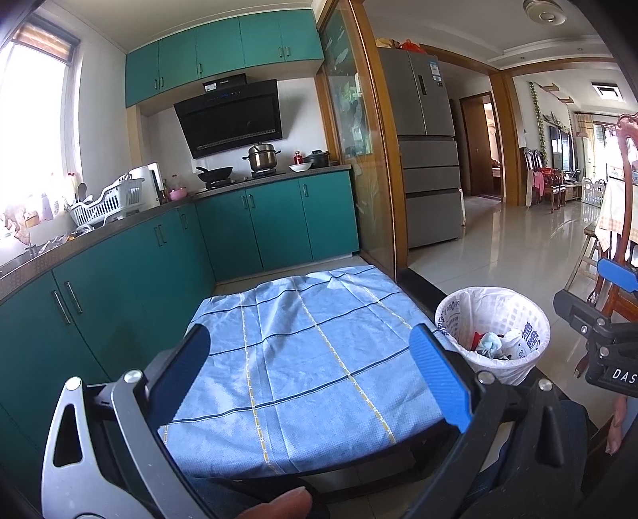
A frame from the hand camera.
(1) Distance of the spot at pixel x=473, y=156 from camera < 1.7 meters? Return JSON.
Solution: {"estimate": false}
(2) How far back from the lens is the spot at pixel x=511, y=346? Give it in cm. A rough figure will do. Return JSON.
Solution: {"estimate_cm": 41}
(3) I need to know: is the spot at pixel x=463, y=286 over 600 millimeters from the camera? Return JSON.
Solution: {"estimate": true}
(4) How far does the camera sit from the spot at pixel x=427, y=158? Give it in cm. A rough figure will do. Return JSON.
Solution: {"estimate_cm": 177}
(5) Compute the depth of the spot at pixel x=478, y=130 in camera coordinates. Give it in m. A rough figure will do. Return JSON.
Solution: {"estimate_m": 3.55}
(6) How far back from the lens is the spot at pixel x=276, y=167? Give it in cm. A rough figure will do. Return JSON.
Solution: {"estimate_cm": 223}
